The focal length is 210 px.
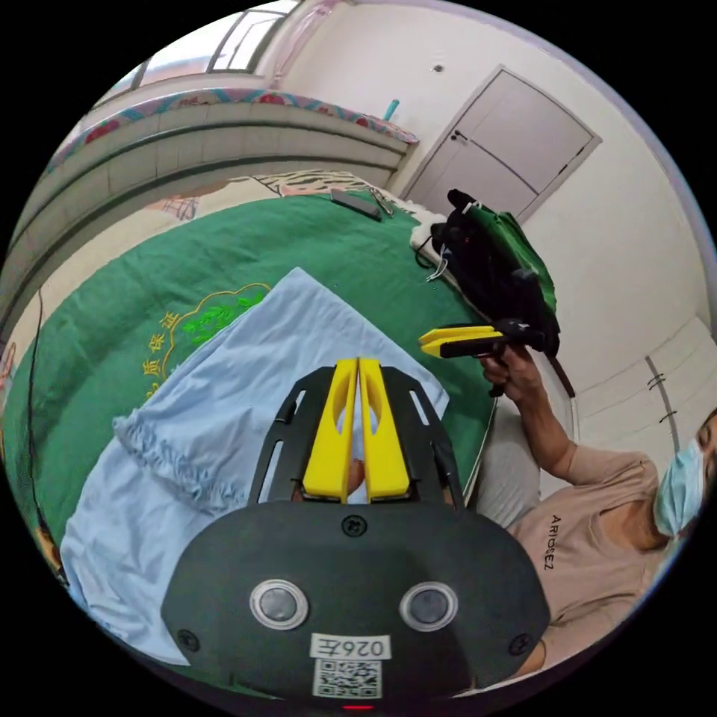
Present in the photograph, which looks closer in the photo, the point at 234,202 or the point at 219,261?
the point at 219,261

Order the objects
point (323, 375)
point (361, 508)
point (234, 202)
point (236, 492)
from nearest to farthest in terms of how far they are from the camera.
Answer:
point (361, 508) → point (323, 375) → point (236, 492) → point (234, 202)

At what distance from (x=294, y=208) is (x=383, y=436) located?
0.611m

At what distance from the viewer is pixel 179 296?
256mm

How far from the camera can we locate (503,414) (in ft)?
1.390

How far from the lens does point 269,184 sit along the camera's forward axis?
0.495 meters

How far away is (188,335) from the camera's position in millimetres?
243

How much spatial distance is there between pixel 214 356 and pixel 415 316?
39.6 cm

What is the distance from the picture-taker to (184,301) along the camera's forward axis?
25.8 cm

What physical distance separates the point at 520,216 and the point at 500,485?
2449 mm

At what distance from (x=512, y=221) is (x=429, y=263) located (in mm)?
338

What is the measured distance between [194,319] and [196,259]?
137 millimetres

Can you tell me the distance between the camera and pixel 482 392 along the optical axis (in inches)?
17.39

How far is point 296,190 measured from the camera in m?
0.535

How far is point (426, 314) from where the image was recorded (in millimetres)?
477

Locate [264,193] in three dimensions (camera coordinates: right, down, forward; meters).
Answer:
(-0.289, -0.512, 0.463)

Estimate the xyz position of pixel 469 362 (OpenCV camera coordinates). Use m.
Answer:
(0.255, -0.006, 0.463)

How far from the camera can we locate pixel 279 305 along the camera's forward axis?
11.72 inches

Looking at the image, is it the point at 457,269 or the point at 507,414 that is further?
the point at 457,269

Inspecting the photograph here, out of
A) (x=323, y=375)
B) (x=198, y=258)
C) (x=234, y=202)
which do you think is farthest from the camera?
(x=234, y=202)

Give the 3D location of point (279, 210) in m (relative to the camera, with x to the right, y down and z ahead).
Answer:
(-0.207, -0.388, 0.425)

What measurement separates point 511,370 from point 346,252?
16.63 inches

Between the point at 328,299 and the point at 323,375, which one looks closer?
the point at 323,375
